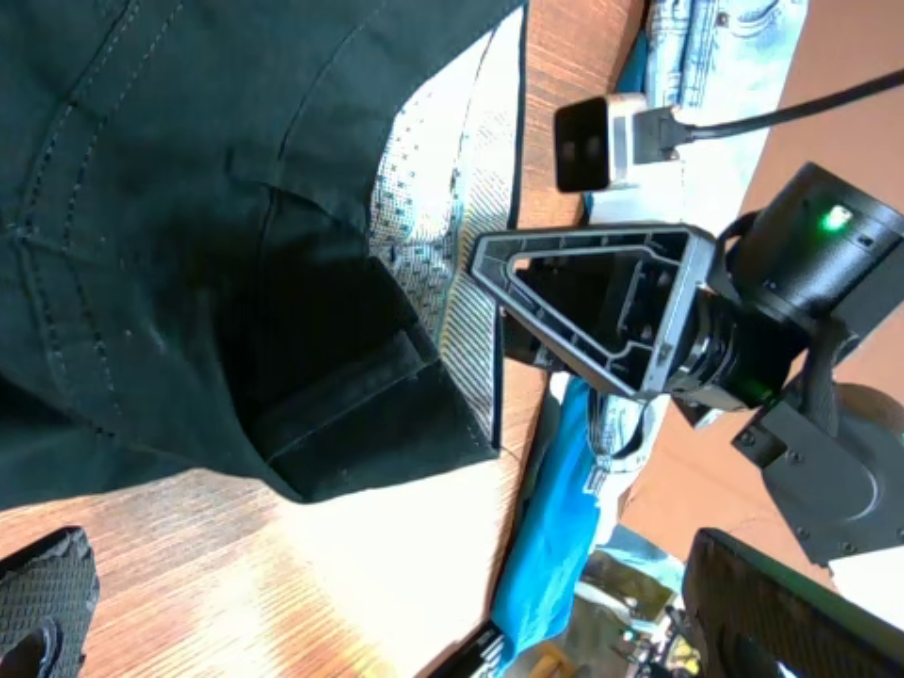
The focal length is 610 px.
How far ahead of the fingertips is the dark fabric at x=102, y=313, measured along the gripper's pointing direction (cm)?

~7.3 centimetres

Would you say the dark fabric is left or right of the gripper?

left

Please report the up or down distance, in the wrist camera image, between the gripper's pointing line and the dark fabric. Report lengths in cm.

up: 0.9 centimetres

